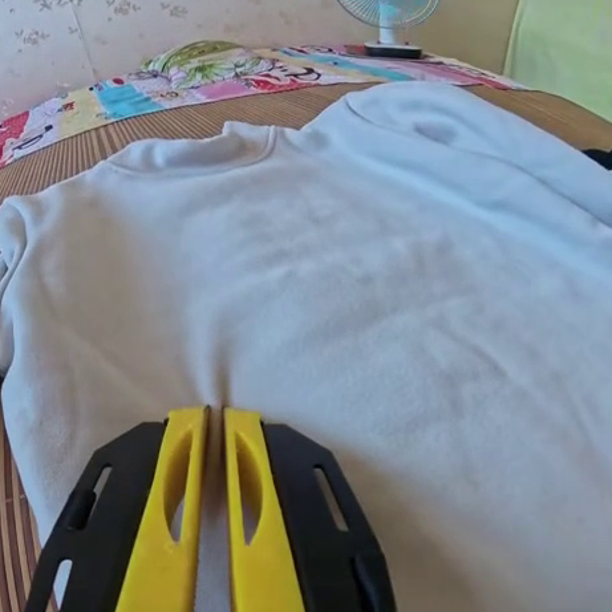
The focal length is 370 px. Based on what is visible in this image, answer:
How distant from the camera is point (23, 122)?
1209 millimetres

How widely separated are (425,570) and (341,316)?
0.177m

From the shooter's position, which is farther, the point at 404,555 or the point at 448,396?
the point at 448,396

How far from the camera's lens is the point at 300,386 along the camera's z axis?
22.8 centimetres

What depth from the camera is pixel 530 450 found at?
0.205m

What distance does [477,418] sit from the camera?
21.9cm

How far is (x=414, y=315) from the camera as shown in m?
0.285

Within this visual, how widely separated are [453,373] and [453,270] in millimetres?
124

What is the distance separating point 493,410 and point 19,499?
0.304m

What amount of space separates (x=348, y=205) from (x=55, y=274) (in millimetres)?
300

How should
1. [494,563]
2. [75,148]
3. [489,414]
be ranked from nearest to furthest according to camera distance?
1. [494,563]
2. [489,414]
3. [75,148]

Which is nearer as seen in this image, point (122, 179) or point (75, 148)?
point (122, 179)

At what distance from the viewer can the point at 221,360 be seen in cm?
24.1

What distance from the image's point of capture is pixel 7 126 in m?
1.246

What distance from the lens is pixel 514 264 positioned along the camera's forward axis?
1.182ft

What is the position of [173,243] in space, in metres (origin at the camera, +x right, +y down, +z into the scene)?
(-0.123, -0.064, 0.349)

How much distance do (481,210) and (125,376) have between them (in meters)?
0.413

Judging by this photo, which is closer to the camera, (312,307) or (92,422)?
(92,422)

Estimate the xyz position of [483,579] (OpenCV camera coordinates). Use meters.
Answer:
(0.099, 0.126, 0.146)

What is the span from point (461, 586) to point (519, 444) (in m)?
0.098

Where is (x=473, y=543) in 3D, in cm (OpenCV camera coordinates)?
(9.4, 11.3, 16.0)

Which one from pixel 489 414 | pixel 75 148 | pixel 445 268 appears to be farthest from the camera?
pixel 75 148

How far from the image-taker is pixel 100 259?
31.3 centimetres
